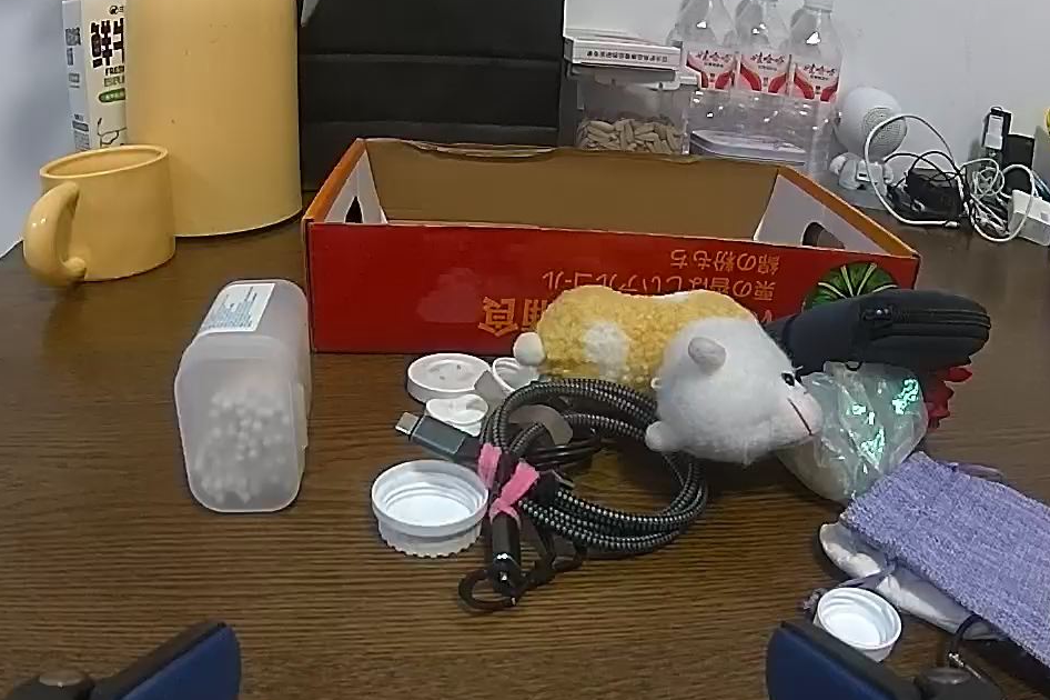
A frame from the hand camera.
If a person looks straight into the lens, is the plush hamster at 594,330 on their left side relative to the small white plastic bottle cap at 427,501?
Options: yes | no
yes
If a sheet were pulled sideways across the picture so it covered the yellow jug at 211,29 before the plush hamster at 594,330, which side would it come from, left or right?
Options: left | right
left
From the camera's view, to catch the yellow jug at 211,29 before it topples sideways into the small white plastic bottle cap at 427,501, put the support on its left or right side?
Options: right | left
right
